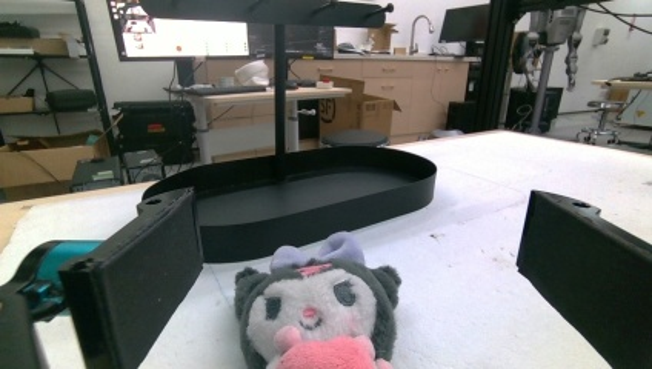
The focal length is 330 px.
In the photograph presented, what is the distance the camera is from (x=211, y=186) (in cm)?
36.0

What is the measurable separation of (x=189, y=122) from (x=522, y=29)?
3631mm

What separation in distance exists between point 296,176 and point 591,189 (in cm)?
34.8

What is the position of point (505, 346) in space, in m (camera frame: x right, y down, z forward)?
(0.091, 0.083, 0.169)

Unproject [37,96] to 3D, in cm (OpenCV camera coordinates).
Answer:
(-223.9, -68.7, 256.7)

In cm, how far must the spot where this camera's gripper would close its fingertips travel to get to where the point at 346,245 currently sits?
6.2

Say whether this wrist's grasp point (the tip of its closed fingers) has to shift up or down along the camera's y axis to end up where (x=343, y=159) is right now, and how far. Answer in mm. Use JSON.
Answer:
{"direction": "up", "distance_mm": 41}

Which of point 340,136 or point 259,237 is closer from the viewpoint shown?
point 259,237

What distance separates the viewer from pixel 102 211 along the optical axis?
0.319 meters

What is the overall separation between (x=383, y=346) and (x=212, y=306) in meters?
0.114

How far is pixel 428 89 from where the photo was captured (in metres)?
3.323

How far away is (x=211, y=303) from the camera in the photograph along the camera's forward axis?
19.8 centimetres

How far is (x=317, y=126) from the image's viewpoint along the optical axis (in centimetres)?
275.2

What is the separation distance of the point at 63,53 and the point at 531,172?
3.051 meters

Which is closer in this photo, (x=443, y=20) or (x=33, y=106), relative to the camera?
(x=33, y=106)

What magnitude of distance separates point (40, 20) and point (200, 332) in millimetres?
3213

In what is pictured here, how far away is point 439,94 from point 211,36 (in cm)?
247.1

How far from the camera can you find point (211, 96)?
144.0 centimetres

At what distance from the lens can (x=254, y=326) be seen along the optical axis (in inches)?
4.92

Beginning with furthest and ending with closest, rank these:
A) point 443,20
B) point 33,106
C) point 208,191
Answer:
point 443,20 > point 33,106 > point 208,191

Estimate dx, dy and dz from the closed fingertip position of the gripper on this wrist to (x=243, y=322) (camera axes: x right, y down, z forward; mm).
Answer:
(-43, 49, 22)

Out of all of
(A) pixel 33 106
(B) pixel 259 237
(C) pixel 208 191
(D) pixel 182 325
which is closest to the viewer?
(D) pixel 182 325

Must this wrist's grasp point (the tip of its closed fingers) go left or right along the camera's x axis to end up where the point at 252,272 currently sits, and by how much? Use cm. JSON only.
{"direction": "left", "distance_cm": 5.1}

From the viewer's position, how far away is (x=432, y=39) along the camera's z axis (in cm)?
361.5

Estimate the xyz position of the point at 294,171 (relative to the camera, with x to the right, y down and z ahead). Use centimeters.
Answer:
(-3.9, -1.6, 41.3)

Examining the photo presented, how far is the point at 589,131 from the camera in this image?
11.361 ft

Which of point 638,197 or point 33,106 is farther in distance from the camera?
point 33,106
